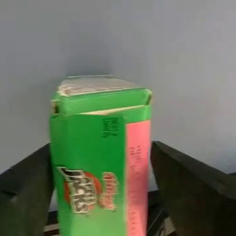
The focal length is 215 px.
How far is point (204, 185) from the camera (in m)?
0.066
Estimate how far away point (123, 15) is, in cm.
18.6
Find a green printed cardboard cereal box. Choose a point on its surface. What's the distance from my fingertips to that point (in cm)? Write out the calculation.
Where the fingertips would meet: pixel (108, 155), depth: about 10.9 cm
Green printed cardboard cereal box: pixel (100, 154), depth: about 8.8 cm
Ahead = object depth - fingertip depth = 8.8 - 10.9 = -2.1 cm
Right of the fingertips: about -0.5 cm
Down from the fingertips: about -0.4 cm
Distance = sqrt(ahead^2 + right^2 + down^2) = sqrt((-2.1)^2 + (-0.5)^2 + (-0.4)^2) = 2.2 cm
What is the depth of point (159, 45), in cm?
19.1
